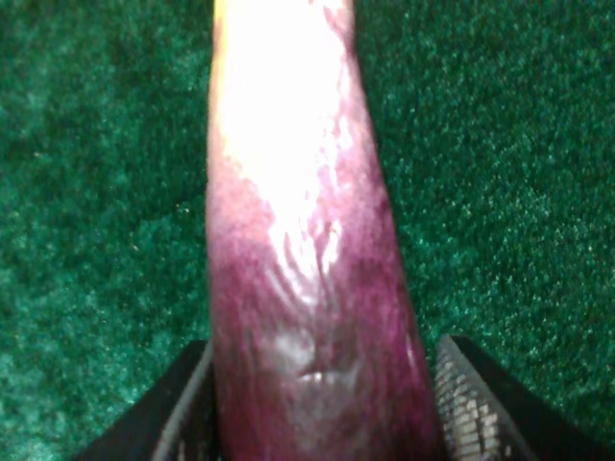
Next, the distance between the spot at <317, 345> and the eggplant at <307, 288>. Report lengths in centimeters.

My estimate is 0.9 cm.

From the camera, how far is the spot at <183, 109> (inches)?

The depth is 5.5 in.

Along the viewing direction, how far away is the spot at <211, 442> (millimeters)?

The spot at <211, 442> sits about 99 mm away.

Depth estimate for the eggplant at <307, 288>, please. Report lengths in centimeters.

Approximately 9.1 cm.

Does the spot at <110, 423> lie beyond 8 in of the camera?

No.

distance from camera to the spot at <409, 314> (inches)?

Approximately 3.9 in.

